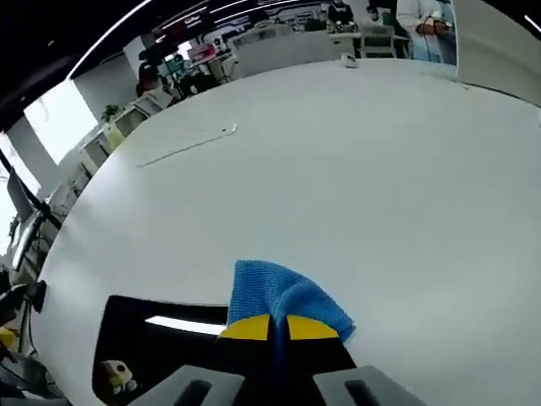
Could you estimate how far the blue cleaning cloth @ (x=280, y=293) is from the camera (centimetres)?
~11.2 cm.
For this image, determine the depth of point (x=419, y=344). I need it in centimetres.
~10.8 cm.
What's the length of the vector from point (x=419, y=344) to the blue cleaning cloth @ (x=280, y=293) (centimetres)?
~12.5 cm.
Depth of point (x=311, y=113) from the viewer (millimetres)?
~403 mm.
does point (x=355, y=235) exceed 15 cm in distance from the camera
Yes.
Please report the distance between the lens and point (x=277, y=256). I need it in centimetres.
~20.3 cm.
